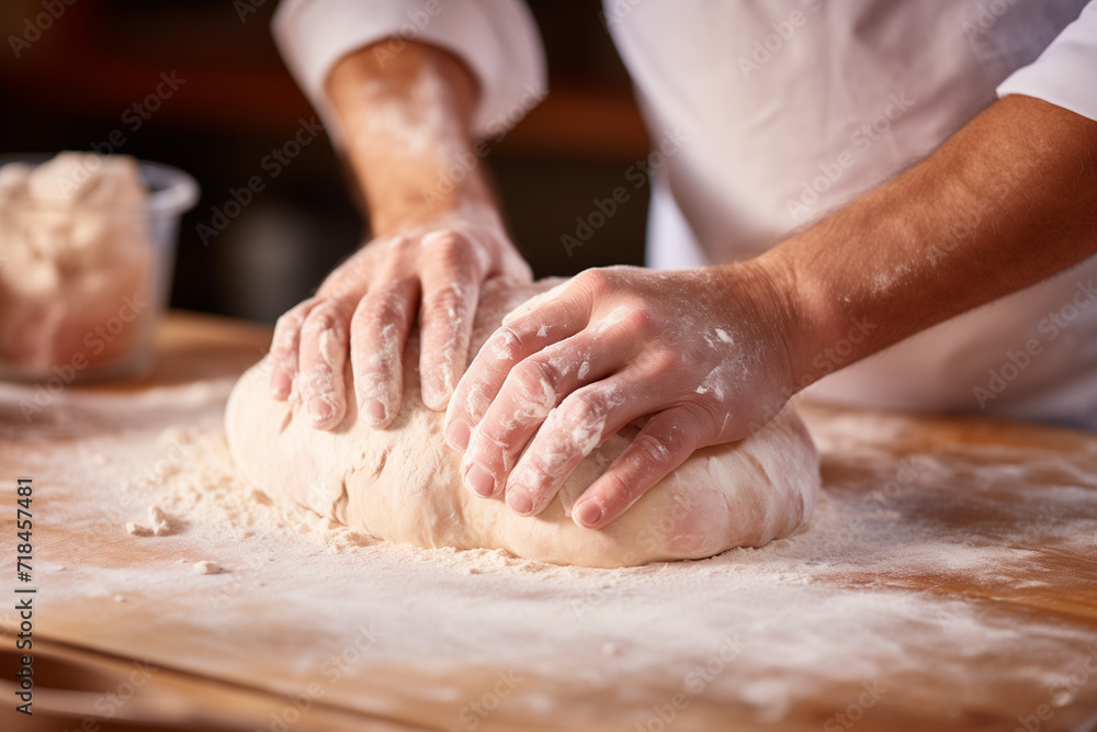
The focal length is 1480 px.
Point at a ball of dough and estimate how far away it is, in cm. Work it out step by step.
Pixel: (450, 514)
Opposite edges: (230, 448), (810, 509)
Span in the image = sqrt((810 - 230)^2 + (509 - 448)^2) = 583 px
Physical span ≈ 26.0 cm
Depth = focal length * physical span / span in the image = 1480 * 26.0 / 583 = 66.0 cm
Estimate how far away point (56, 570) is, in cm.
62.5
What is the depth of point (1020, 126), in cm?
66.5
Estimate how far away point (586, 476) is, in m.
0.641
